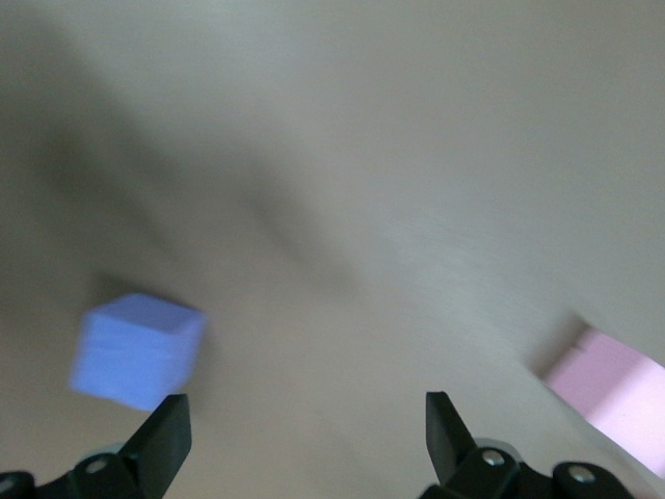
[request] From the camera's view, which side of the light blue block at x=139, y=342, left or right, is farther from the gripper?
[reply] left
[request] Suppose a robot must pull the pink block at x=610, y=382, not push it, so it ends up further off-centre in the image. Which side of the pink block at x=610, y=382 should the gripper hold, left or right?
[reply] right
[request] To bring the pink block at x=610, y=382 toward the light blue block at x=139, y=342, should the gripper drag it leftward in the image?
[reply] yes
